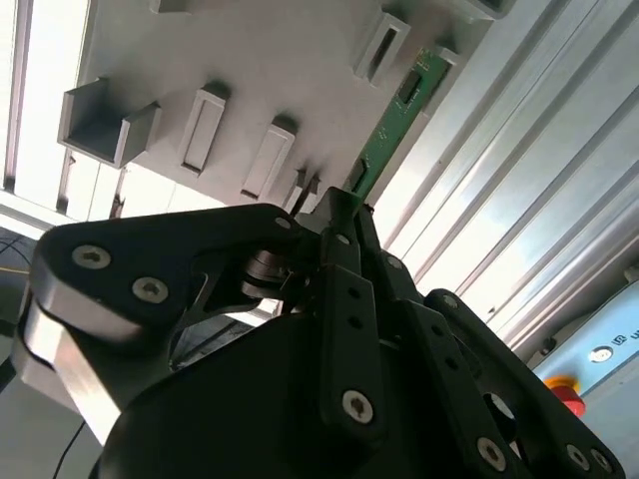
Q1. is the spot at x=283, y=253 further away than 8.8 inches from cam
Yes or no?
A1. no

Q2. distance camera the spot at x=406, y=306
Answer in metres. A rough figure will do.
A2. I'd estimate 0.10 metres.

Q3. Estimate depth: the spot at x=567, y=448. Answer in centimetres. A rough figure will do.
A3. Maybe 8 centimetres.

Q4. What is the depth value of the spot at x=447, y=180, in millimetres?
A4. Its depth is about 280 millimetres.

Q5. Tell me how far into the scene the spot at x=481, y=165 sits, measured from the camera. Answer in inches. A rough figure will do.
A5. Maybe 11 inches.

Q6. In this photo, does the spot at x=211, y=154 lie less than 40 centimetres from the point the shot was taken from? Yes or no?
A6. yes

